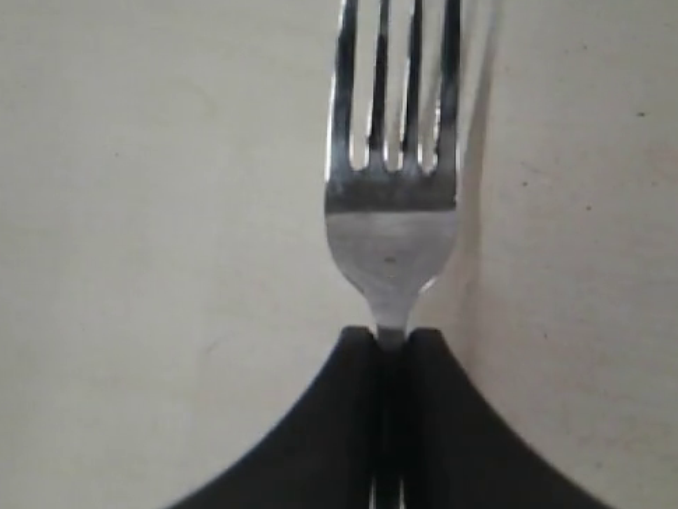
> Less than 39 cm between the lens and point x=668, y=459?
yes
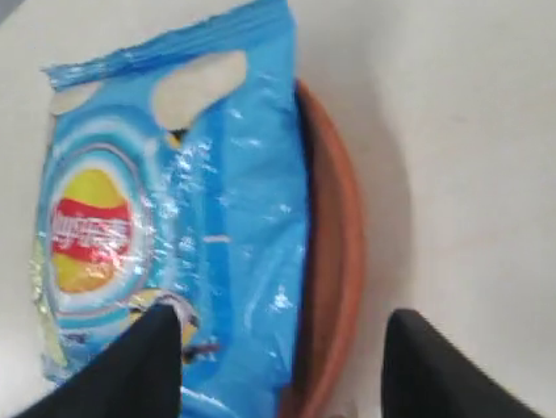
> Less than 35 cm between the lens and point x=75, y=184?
yes
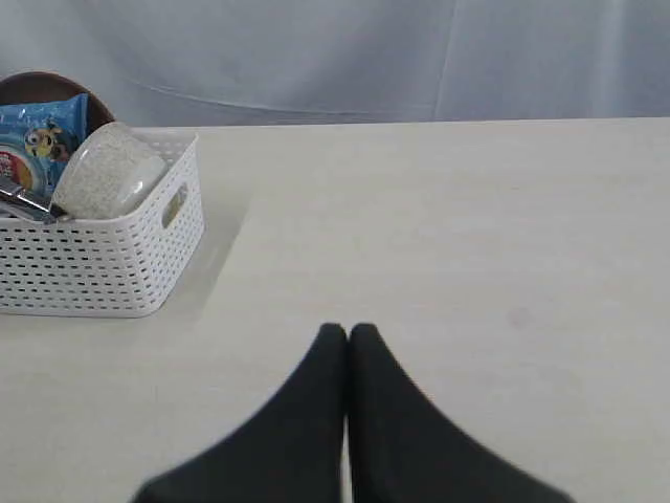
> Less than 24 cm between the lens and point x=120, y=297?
no
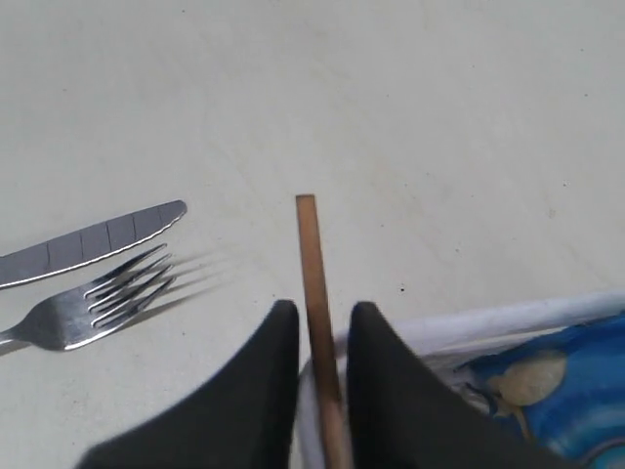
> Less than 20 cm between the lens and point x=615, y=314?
yes
